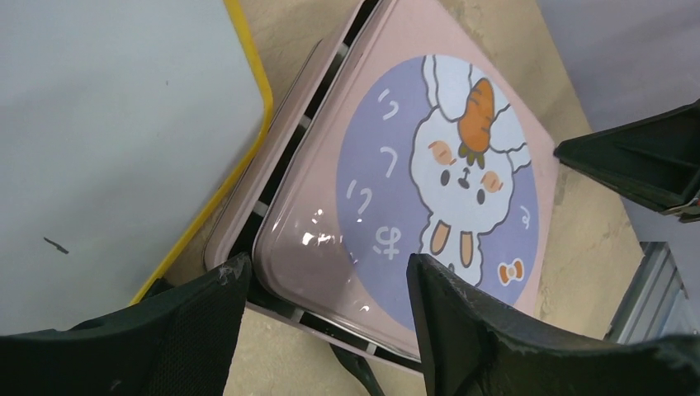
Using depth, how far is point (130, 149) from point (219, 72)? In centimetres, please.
4.5
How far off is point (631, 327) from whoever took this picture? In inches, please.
16.7
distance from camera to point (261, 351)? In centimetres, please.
20.6
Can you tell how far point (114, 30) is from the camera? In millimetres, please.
98
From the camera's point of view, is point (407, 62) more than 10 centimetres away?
Yes
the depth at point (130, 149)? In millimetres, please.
120
